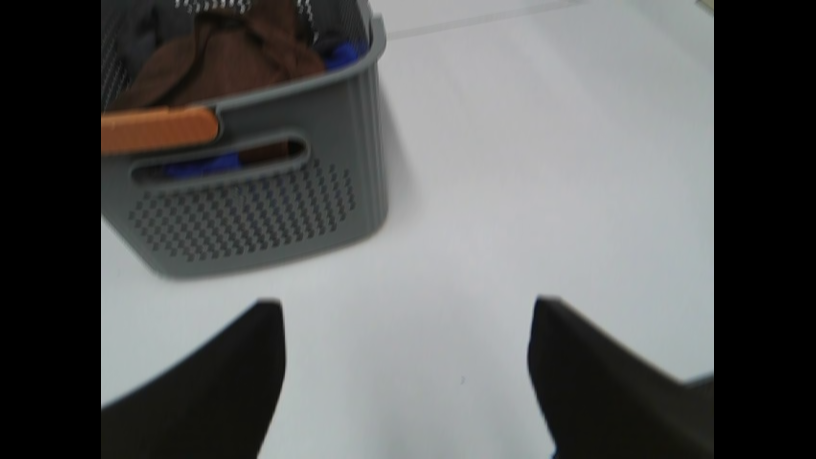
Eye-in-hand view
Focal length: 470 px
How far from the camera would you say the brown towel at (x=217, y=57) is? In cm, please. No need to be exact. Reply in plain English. 47 cm, roughly.
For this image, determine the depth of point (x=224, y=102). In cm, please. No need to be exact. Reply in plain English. It's about 29 cm away.
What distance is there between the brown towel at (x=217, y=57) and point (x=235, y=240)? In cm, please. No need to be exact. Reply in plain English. roughly 19 cm
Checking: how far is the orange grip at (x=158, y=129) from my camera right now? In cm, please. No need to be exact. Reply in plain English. Around 29 cm.
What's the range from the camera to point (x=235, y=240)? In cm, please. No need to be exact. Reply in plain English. Looks like 40 cm.
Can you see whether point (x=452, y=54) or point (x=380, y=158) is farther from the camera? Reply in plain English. Point (x=452, y=54).
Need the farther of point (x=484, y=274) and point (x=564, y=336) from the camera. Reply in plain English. Point (x=484, y=274) is deeper.
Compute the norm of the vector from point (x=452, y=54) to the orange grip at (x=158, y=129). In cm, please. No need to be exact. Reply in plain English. My estimate is 47 cm.
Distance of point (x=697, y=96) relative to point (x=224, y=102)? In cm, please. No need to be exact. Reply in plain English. It's about 56 cm.
